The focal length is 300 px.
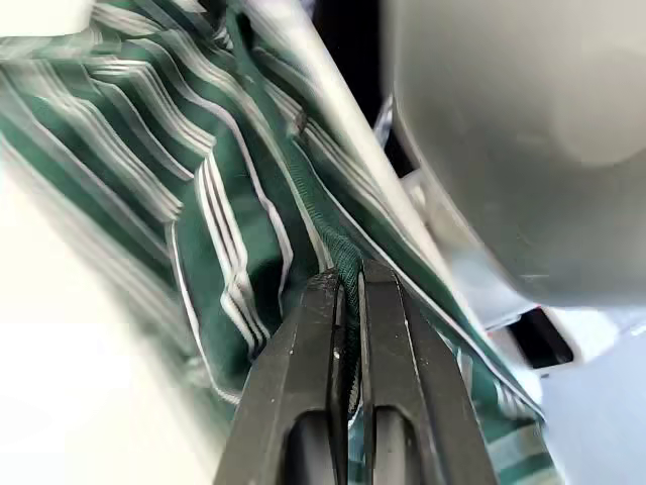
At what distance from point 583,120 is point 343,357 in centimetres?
18.2

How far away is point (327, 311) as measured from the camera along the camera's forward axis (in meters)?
0.07

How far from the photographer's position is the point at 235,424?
0.05m

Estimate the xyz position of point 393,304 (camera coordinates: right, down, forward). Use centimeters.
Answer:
(1.3, 1.0, 7.0)

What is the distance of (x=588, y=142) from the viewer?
0.16 metres

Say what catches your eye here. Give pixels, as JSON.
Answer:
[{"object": "green hem", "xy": [338, 253]}]

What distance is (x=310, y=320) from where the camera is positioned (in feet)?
0.22

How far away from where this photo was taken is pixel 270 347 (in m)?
0.06

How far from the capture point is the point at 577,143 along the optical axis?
16.2 centimetres

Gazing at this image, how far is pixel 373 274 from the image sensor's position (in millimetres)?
80

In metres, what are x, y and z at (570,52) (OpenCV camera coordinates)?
(0.114, -0.100, 0.146)

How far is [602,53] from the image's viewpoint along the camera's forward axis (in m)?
0.14
